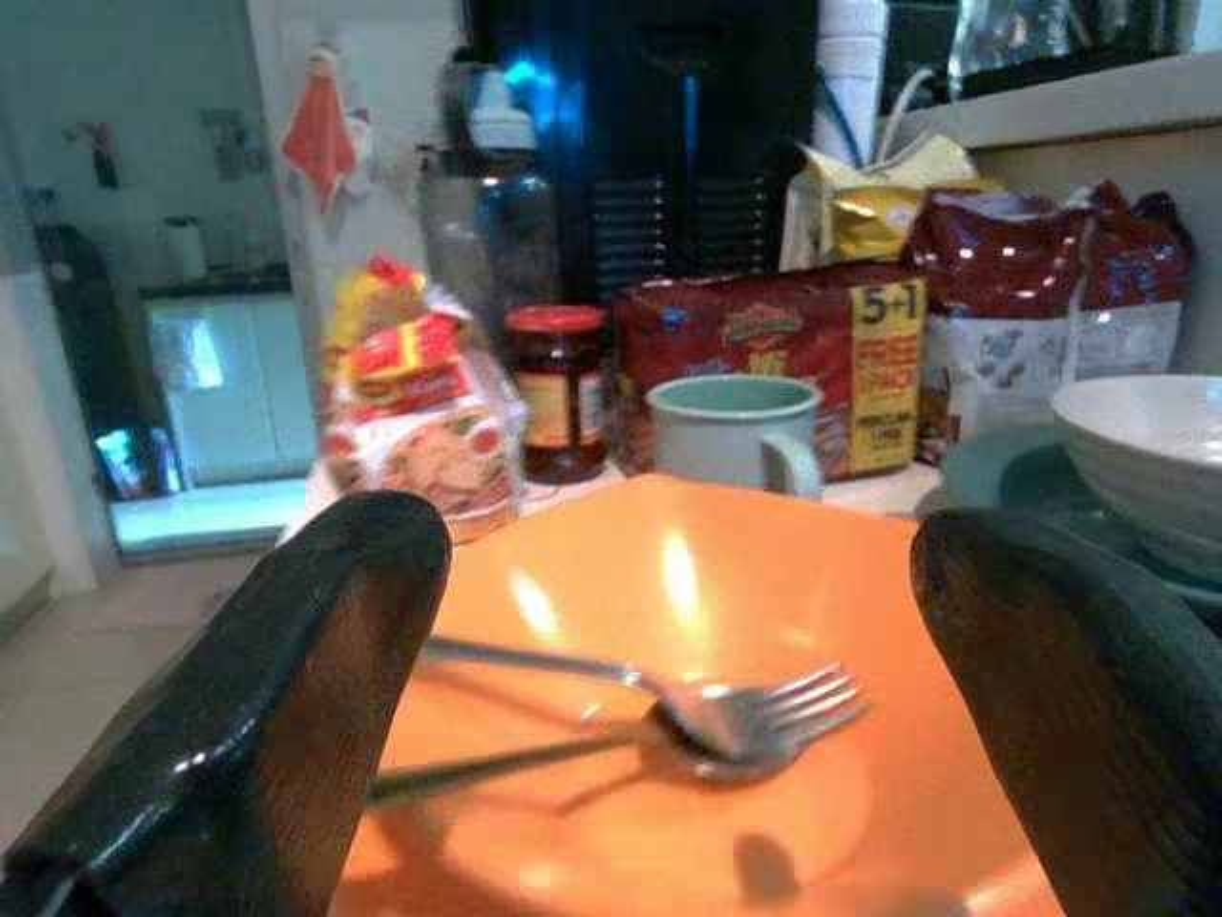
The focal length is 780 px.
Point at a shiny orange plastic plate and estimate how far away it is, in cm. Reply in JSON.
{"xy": [694, 581], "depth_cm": 27.3}
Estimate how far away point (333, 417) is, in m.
0.383
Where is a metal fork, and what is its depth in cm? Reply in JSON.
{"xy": [736, 725], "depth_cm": 21.8}
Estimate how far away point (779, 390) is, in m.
0.392
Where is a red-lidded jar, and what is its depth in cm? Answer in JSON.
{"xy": [558, 339], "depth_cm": 46.4}
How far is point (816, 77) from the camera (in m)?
0.593
